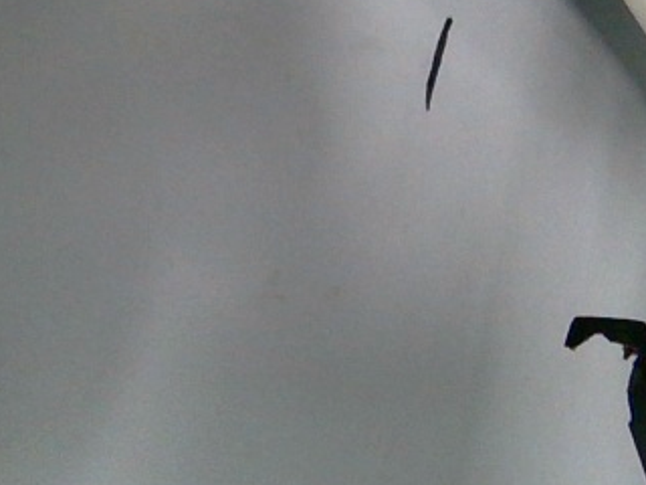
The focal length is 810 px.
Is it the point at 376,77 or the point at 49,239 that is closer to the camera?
the point at 49,239

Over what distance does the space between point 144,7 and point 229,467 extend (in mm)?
77

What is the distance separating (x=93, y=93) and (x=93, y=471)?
5.4 cm

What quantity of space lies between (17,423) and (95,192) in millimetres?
32

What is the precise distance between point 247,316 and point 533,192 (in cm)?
11.8

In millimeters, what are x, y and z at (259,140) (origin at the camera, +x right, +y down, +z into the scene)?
(-11, -17, 134)

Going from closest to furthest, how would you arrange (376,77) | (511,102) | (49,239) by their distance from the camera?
(49,239), (376,77), (511,102)

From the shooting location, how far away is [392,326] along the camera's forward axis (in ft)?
0.58

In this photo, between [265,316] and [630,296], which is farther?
[630,296]

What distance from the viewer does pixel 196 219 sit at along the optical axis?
0.409 feet

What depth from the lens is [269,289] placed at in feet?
0.46

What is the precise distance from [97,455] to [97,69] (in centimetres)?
5.5

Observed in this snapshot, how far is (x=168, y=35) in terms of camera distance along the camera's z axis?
116 millimetres

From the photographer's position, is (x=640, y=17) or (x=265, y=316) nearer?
(x=265, y=316)

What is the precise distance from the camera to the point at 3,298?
100 millimetres

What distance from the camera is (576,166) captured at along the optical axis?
250mm

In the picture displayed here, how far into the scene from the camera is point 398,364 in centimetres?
18.0

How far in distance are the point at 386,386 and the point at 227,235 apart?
0.207 feet

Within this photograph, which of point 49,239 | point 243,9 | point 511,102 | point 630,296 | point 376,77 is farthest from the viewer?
point 630,296

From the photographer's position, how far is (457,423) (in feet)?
0.68

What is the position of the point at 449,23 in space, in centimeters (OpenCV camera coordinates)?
(2.8, -4.9, 18.2)

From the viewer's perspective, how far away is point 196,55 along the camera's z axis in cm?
12.1

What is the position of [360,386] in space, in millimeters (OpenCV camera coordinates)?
(7, 29, 169)
